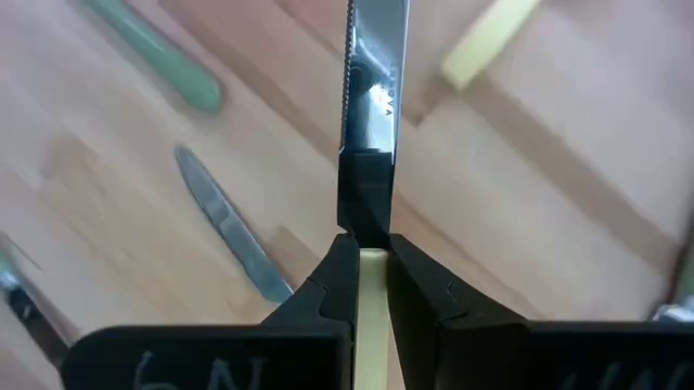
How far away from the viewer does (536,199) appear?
0.596 feet

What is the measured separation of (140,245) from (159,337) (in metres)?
0.200

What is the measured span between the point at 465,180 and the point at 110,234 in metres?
0.206

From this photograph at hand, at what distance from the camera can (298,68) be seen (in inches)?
7.42

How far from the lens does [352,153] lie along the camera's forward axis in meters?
0.100

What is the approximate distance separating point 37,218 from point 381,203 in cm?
22.4

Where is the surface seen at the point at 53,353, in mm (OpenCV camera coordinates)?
(-181, 101, 217)

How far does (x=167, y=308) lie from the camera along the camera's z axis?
207 millimetres

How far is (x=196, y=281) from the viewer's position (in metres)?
0.204

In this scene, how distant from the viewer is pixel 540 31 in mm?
175

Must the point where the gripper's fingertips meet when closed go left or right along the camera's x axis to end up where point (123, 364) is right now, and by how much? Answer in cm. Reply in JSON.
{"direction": "left", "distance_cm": 3.3}

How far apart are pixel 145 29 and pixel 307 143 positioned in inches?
4.34

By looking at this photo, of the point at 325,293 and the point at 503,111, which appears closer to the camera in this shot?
the point at 325,293

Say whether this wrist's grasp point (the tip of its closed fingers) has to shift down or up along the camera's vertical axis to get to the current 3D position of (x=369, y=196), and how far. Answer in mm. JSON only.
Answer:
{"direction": "up", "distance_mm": 17}

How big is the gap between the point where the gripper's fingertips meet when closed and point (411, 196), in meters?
0.084

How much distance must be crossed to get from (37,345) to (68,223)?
8.1 centimetres

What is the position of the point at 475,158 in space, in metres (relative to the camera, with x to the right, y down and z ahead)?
(0.068, -0.017, 0.183)

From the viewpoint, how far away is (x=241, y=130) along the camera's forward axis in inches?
7.64

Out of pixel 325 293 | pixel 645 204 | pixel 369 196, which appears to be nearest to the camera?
pixel 325 293

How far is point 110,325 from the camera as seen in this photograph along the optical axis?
212 millimetres

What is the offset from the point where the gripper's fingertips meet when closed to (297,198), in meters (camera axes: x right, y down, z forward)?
(-0.036, -0.015, 0.085)

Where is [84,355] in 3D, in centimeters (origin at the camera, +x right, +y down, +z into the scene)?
(-2.6, 1.6, 3.4)

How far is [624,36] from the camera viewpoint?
0.562 feet

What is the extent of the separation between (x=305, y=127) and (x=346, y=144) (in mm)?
96

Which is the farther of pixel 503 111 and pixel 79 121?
pixel 79 121

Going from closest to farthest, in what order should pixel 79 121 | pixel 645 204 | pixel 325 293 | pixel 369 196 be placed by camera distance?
1. pixel 325 293
2. pixel 369 196
3. pixel 645 204
4. pixel 79 121

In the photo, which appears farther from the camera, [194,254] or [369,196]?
[194,254]
